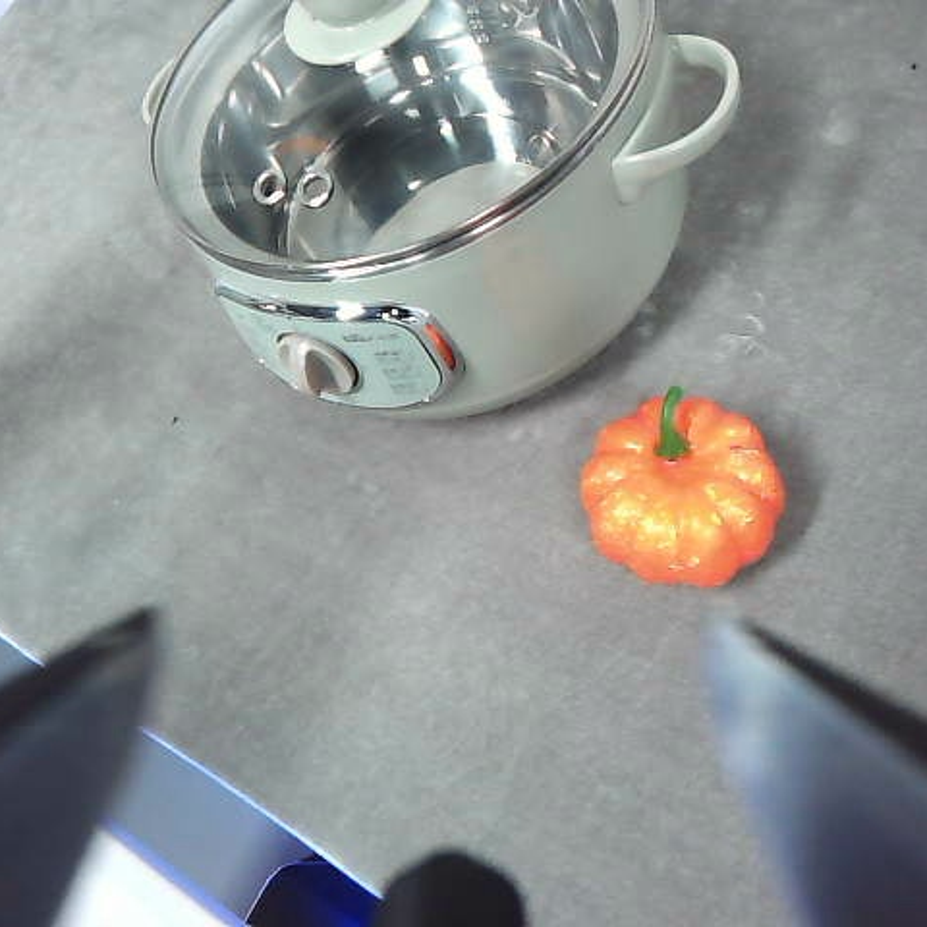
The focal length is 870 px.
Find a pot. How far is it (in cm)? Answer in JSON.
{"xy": [497, 288], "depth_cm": 36.1}
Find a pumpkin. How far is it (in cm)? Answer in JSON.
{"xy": [684, 491], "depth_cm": 35.3}
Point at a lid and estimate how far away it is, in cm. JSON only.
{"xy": [400, 114], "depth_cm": 50.9}
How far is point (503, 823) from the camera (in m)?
0.365
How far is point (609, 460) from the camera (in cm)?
37.0
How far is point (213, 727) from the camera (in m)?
0.425
